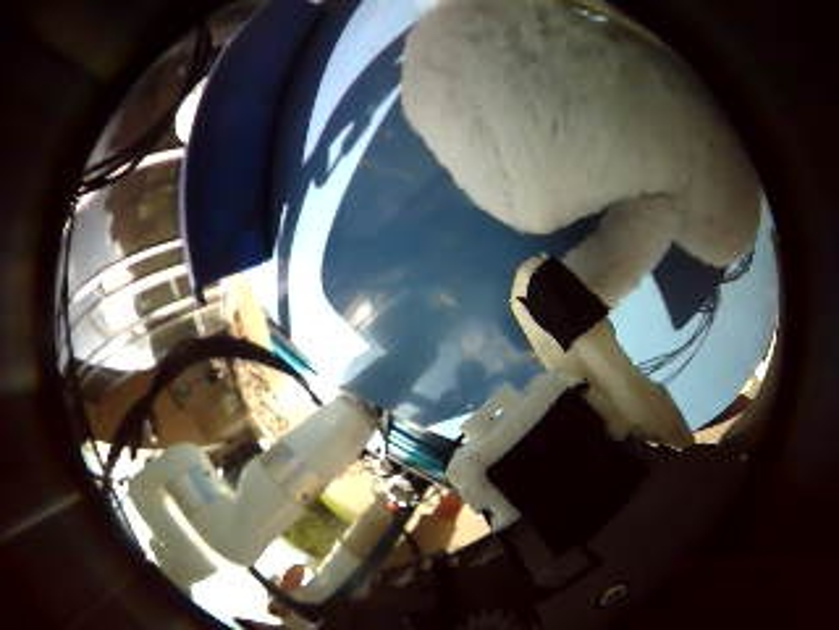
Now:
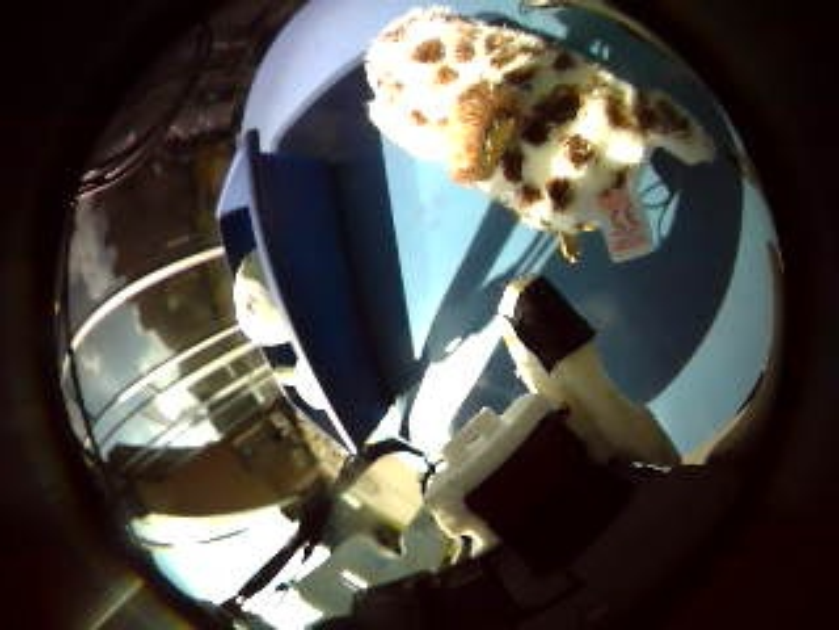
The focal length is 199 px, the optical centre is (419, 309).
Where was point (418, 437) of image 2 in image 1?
[292, 324]
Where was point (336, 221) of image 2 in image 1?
[297, 44]
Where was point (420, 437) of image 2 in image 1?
[294, 322]
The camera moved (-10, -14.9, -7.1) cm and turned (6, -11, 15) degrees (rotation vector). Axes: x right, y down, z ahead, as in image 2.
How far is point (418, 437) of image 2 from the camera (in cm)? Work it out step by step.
In image 1: (292, 324)
Lens distortion: too large to triangulate
Estimated depth ≈ 32.0 cm
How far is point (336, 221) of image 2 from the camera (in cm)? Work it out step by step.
In image 1: (297, 44)
Lens distortion: too large to triangulate
Estimated depth ≈ 19.6 cm
